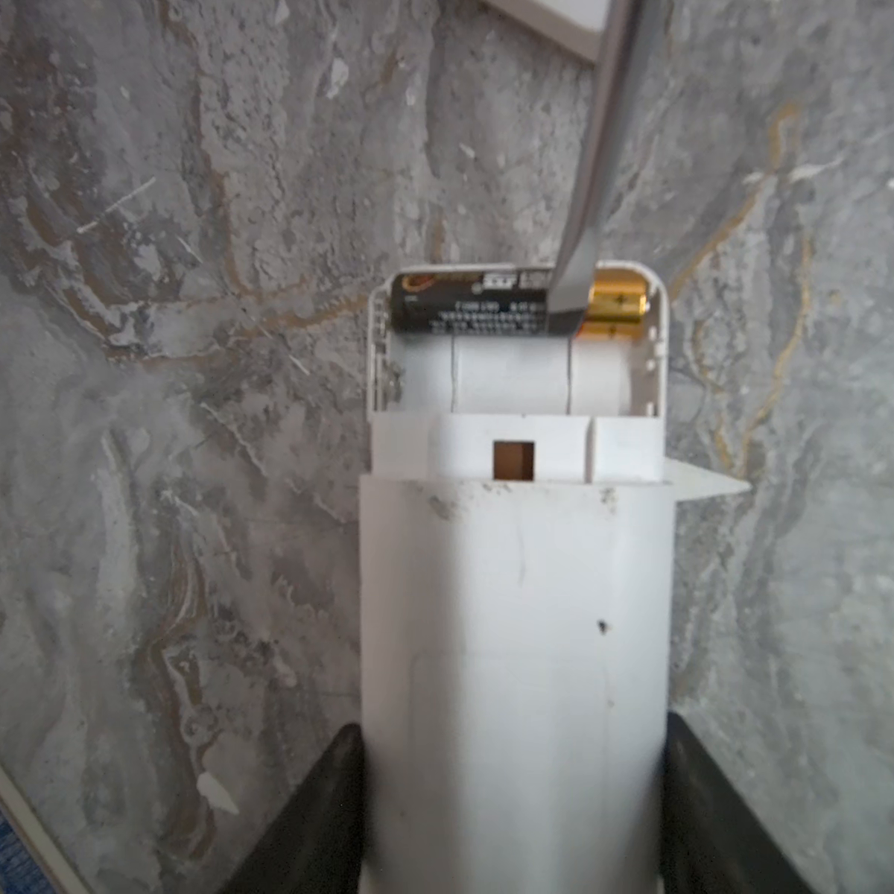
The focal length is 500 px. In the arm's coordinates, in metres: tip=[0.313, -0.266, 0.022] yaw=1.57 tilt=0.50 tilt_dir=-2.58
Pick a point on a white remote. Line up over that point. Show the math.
White remote: pixel (512, 619)
Spot straight below the gripper: (502, 752)
Error right in the image ≈ 0.004 m
Error up in the image ≈ 0.027 m
Image right, in the arm's axes = (cos(yaw), sin(yaw)) = (cos(1.57), sin(1.57)) = (0.001, 1.000)
Image up, in the arm's axes = (-sin(yaw), cos(yaw)) = (-1.000, 0.001)
Move = error right · image right + error up · image up = 0.004 · (0.001, 1.000) + 0.027 · (-1.000, 0.001) = (-0.027, 0.004) m
Goal = tip + move = (0.313, -0.266) + (-0.027, 0.004) = (0.286, -0.262) m
Distance to move = √((-0.027)² + 0.004²) = 0.027 m
Lined up to begin with (within 0.02 m)? 0.027 ≥ 0.02, so no
